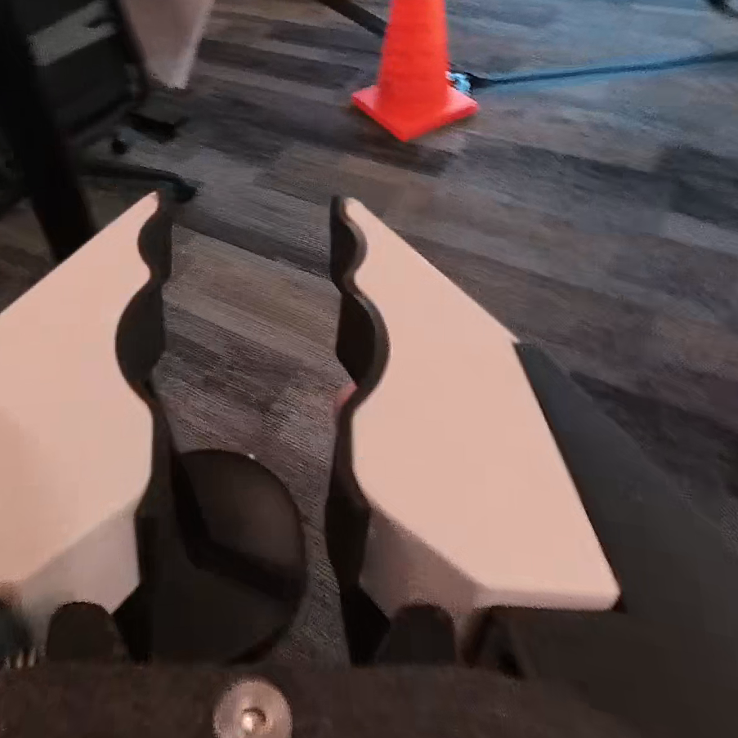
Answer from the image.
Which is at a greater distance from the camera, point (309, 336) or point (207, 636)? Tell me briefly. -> Point (309, 336), it's more distant.
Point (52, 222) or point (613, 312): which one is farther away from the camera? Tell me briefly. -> Point (613, 312) is the farther one.
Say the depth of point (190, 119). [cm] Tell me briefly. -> It's 211 cm away.
